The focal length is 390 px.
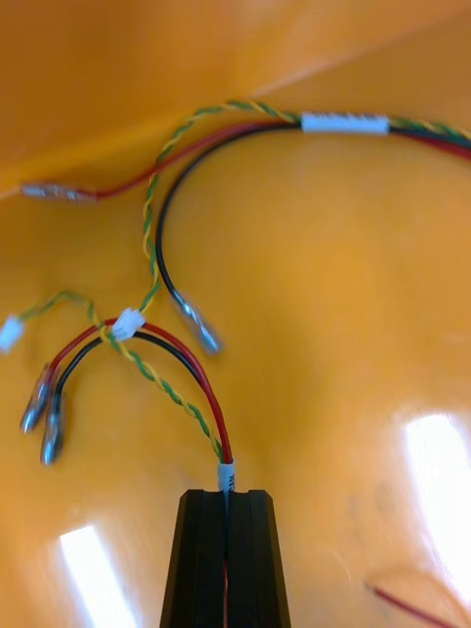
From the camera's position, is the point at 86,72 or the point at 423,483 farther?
the point at 423,483

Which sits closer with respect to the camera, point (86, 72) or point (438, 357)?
point (86, 72)

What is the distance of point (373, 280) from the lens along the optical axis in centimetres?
11.3

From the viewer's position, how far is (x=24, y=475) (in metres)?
0.130

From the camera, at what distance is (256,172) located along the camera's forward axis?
0.373 ft

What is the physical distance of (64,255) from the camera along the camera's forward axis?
12.1 centimetres

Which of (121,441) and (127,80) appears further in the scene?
(121,441)

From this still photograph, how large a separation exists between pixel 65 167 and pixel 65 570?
0.135 metres

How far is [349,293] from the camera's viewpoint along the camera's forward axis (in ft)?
0.375

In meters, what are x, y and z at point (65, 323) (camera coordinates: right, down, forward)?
(-0.052, 0.003, 0.124)

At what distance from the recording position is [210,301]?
11.9 centimetres

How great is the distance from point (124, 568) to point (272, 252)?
116mm

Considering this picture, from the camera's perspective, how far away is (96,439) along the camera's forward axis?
126mm

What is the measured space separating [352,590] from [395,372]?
73 millimetres

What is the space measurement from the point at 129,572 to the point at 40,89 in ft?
0.480

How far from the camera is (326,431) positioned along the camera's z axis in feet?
0.390

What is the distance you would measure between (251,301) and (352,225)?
0.037 meters

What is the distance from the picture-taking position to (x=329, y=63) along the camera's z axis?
0.109 meters

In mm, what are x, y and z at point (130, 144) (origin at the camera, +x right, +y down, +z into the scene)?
(-29, -51, 116)

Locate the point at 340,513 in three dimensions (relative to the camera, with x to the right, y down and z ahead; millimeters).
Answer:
(36, 63, 121)

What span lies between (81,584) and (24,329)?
90 millimetres
